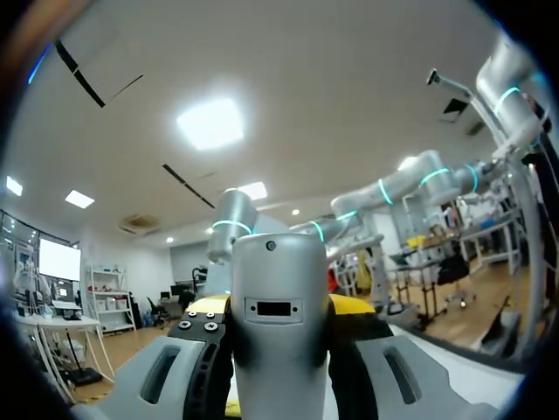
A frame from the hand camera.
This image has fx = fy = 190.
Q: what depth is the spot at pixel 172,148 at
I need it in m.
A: It's roughly 1.873 m from the lens.
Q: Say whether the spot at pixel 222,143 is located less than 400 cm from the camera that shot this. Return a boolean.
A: true
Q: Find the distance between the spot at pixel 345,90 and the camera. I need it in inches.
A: I'd estimate 64.2 in.
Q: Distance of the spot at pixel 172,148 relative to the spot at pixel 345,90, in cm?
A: Estimated: 214.5 cm.
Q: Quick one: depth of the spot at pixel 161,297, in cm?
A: The camera is 414.5 cm from the spot at pixel 161,297.
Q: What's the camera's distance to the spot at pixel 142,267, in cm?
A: 394.5 cm from the camera.
